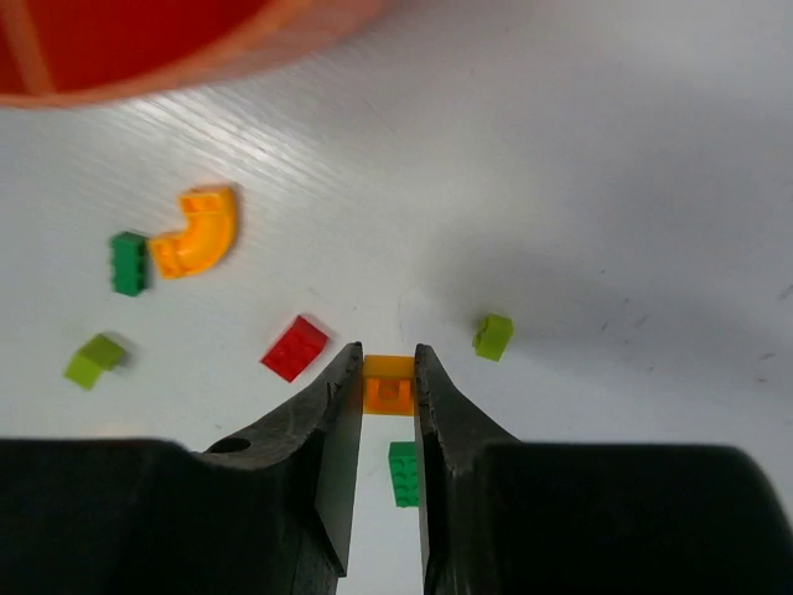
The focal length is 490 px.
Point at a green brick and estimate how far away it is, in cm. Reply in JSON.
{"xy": [497, 329], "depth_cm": 18.4}
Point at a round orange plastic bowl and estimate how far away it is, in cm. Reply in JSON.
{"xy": [70, 52], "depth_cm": 7.4}
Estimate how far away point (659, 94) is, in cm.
14.9
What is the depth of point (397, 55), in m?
0.150
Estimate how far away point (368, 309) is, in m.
0.192
